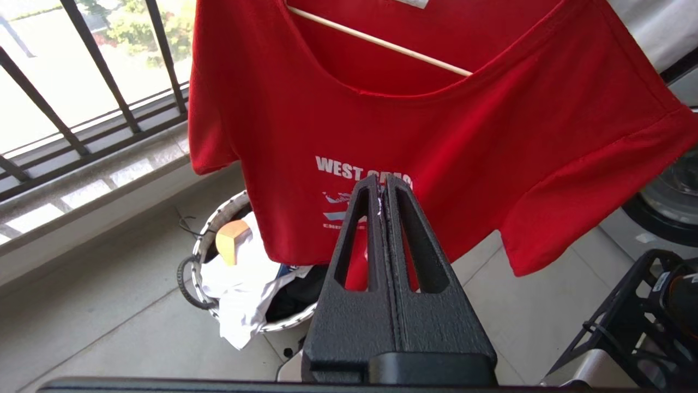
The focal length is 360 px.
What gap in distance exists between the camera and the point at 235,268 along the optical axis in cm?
87.8

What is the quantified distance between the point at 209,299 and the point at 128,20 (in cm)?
63.8

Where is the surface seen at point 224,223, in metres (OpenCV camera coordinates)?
(-0.323, 0.064, 0.929)

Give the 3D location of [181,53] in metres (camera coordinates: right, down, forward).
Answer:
(-0.424, -0.371, 0.901)

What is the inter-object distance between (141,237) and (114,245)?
0.268 ft

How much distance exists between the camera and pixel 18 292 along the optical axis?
3.399ft

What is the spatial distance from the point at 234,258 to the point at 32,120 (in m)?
0.54

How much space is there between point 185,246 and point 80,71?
0.61m

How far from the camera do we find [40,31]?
0.66m

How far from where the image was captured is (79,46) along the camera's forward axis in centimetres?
71.8

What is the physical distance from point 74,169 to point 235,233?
0.45 meters

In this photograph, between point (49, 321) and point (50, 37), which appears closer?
point (50, 37)

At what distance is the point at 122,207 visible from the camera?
1.03 m

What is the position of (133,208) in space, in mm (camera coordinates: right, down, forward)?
(-656, 29, 1081)

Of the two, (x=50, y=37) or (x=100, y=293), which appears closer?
(x=50, y=37)

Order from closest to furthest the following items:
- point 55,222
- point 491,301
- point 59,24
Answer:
point 59,24, point 55,222, point 491,301

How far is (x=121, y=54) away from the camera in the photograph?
0.79m

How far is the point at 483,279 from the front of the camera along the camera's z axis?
4.556 feet

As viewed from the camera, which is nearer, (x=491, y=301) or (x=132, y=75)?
(x=132, y=75)

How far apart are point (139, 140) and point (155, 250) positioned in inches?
15.39

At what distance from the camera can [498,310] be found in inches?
52.58

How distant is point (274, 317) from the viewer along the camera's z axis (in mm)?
915

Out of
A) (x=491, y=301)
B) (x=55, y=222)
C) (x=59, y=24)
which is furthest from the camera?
(x=491, y=301)
